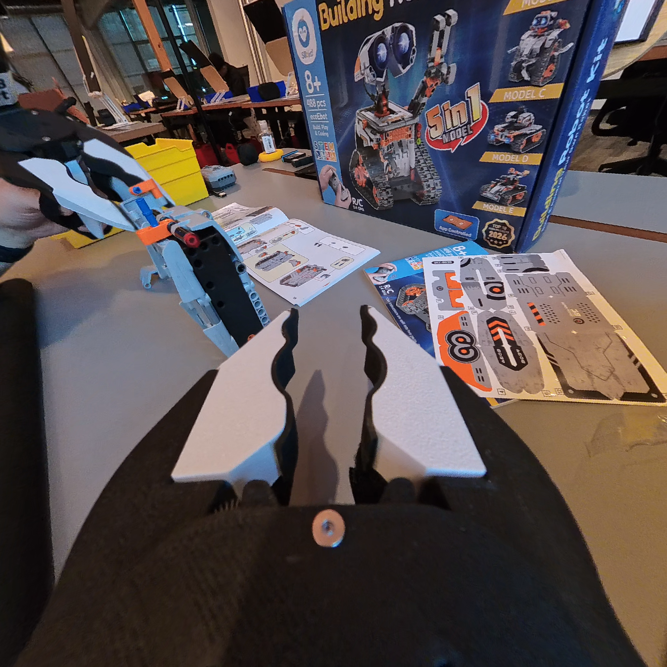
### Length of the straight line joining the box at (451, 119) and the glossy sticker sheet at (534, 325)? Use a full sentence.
The direct distance between the box at (451, 119) and the glossy sticker sheet at (534, 325) works out to 19.7 cm.

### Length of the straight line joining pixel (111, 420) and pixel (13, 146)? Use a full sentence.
The direct distance between pixel (111, 420) and pixel (13, 146) works out to 25.2 cm.

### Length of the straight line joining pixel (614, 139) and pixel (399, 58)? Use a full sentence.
The direct distance between pixel (614, 139) and pixel (399, 58) works out to 359.7 cm.

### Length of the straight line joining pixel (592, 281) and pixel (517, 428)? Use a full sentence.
The direct distance between pixel (592, 281) and pixel (517, 428) works out to 16.9 cm.

